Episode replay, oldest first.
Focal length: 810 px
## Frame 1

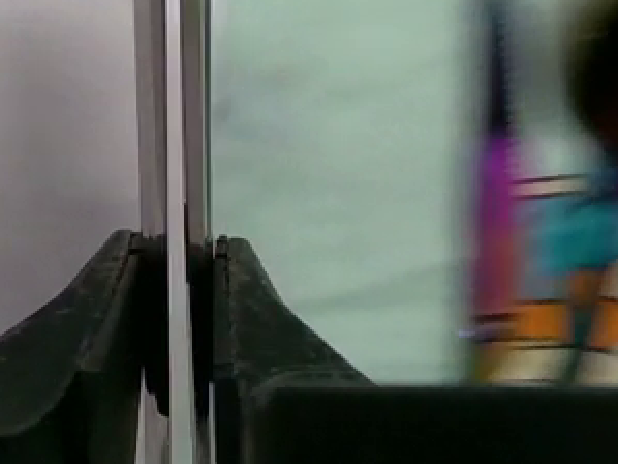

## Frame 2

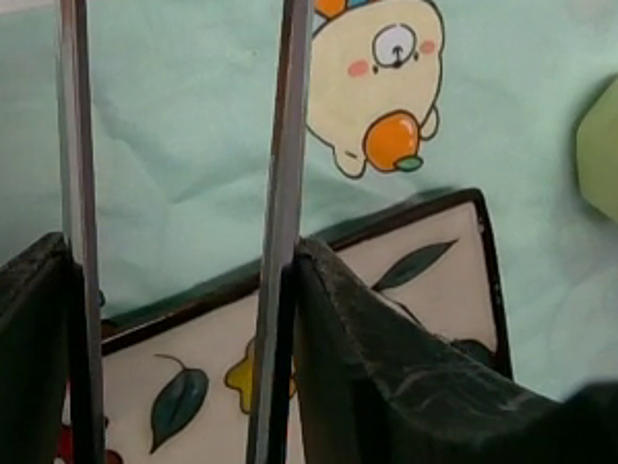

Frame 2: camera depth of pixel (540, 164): 14.4 inches.
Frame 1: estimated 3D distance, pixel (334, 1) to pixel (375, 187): 2.1 inches.
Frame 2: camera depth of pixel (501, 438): 1.7 inches.
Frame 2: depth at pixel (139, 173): 10.2 inches.
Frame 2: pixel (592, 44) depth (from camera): 14.4 inches.
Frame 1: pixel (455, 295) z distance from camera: 9.8 inches.
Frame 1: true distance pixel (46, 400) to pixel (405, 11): 6.7 inches.
